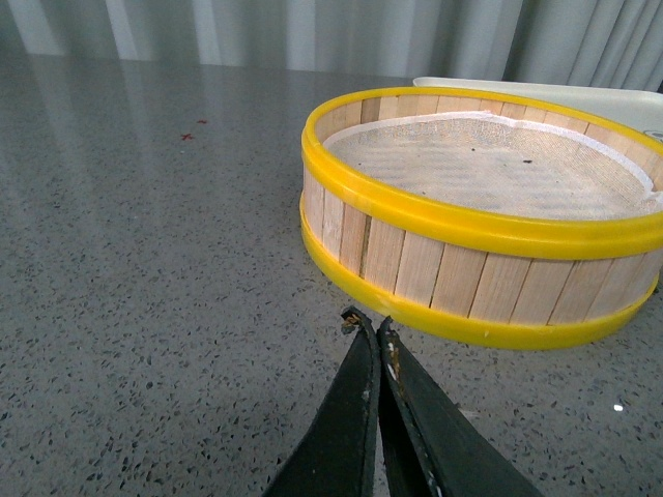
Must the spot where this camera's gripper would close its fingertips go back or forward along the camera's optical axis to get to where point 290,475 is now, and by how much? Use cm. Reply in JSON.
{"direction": "back", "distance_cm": 4.3}

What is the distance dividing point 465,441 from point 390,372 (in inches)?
0.79

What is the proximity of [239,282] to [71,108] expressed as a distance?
15.47 inches

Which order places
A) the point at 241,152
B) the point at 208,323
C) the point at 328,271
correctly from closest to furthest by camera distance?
1. the point at 208,323
2. the point at 328,271
3. the point at 241,152

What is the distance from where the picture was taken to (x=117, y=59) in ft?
2.332

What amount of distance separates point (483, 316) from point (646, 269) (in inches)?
3.05

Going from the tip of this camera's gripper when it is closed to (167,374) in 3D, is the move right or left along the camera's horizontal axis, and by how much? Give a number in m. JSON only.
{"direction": "left", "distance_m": 0.078}

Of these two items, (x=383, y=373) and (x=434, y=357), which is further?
(x=434, y=357)

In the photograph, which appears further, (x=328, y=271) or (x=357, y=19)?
(x=357, y=19)

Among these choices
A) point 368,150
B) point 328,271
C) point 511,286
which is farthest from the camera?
point 368,150

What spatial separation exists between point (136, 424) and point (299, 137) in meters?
0.326

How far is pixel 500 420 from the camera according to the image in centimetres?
16.2

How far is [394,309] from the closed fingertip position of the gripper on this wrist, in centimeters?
10.3

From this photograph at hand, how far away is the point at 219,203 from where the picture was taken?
297 mm

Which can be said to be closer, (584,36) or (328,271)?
(328,271)

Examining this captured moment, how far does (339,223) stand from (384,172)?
0.096 meters

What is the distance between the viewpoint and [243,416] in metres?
0.158

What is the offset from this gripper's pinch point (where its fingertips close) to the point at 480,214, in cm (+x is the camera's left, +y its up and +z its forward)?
(-5.0, 3.7, 6.2)

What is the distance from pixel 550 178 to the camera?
293 mm

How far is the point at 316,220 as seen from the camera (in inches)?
9.02

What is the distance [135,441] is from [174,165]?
0.840 ft

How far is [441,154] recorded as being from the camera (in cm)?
31.8

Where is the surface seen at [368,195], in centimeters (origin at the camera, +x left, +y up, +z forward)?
(-1.6, 2.6, 18.3)

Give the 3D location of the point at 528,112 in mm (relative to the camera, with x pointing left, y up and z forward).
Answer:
(-157, 113, 326)

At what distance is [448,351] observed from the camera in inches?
7.54

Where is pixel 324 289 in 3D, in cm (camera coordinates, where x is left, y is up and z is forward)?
(0.3, -1.9, 22.4)

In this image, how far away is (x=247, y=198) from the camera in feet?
1.005
